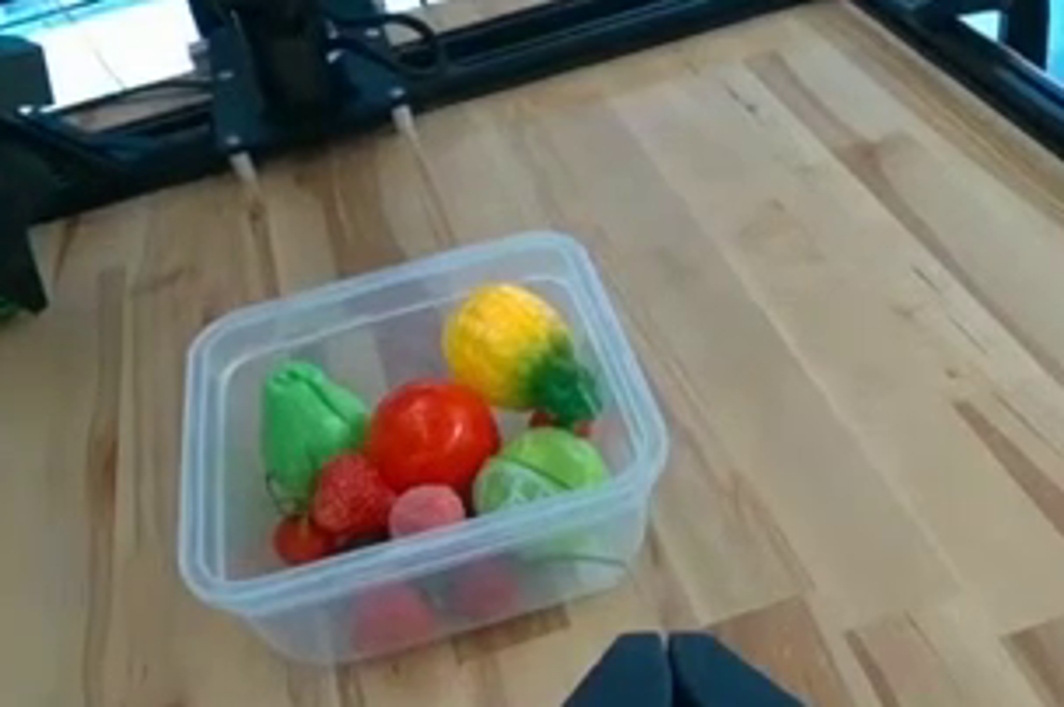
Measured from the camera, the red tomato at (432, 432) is 43.1 centimetres away.
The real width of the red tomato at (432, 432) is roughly 5.0 centimetres.
